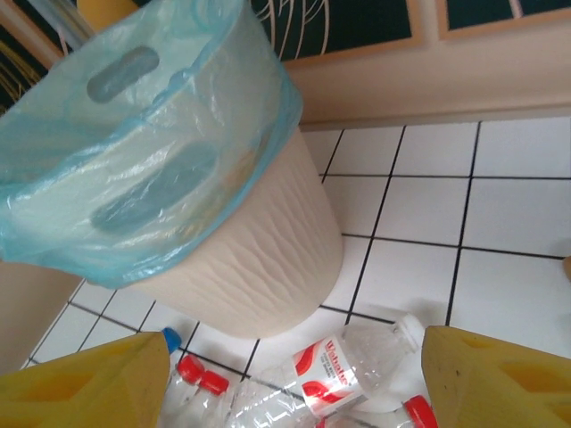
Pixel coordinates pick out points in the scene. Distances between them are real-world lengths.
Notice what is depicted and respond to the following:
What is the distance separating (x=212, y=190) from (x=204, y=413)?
298mm

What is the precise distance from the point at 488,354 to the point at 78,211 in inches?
8.17

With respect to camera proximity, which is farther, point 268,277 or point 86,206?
point 268,277

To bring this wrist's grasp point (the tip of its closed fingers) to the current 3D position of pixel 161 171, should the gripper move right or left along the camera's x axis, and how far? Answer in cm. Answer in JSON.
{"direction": "left", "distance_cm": 7.2}

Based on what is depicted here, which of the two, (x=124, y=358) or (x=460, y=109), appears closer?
(x=124, y=358)

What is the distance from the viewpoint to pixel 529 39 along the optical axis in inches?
16.07

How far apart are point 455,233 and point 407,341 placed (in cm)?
15.0

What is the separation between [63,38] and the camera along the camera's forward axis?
0.65m

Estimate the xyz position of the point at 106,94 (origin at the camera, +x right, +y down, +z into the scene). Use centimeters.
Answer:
(-19.9, -13.8, 38.9)

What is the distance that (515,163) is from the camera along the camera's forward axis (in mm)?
416

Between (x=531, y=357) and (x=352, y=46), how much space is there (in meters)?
0.51

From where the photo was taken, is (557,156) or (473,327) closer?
(473,327)

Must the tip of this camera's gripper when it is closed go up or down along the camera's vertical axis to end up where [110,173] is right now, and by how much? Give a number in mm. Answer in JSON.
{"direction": "up", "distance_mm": 59}

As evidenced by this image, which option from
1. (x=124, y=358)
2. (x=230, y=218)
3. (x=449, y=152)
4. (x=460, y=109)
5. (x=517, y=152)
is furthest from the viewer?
(x=460, y=109)

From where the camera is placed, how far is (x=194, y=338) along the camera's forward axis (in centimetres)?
46.2

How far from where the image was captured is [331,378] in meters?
0.30

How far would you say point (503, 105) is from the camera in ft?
1.57

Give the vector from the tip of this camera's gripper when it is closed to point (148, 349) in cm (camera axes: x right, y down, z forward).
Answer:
(-3.4, -0.4, -1.1)

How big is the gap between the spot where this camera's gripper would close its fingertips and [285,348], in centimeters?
32.9

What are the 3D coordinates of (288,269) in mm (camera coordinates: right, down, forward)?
(3, 49, 333)

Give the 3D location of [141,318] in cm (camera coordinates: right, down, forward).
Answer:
(-21.5, 15.1, 52.3)

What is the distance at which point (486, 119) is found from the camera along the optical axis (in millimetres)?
473

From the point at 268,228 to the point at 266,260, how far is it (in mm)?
34

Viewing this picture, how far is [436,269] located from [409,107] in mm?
282

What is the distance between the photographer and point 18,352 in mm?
628

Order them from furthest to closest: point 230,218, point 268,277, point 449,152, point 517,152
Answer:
point 449,152 → point 517,152 → point 268,277 → point 230,218

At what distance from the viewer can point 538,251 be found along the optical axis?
1.146ft
